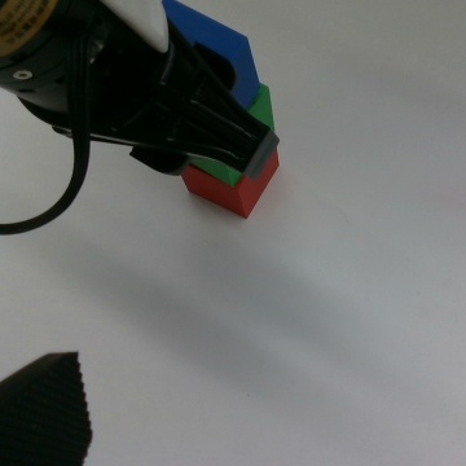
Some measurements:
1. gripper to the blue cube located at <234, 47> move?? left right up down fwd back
Left by 1.8 inches, up by 2.2 inches, forward by 8.3 inches.
